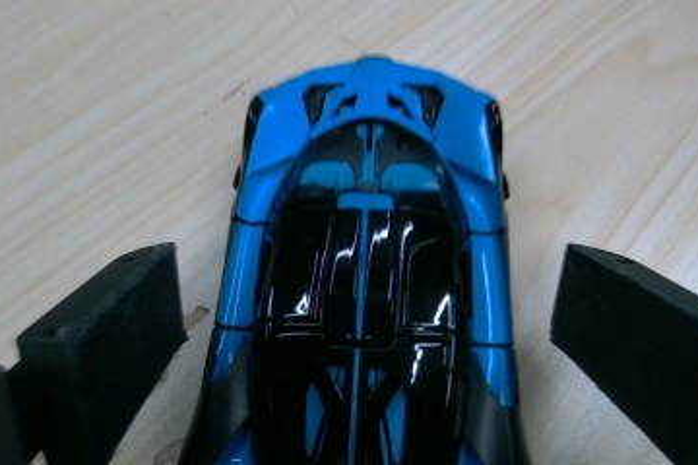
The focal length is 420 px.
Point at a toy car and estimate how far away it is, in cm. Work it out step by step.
Pixel: (359, 372)
Endpoints: (225, 259), (507, 259)
Size in pixels = 507 - 225 = 282 px
True size ~ 5.3 cm
Distance from the camera = focal length * true size / size in pixels = 420 * 5.3 / 282 = 7.9 cm
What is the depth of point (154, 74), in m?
0.158
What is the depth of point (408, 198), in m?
0.082
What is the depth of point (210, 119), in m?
0.146
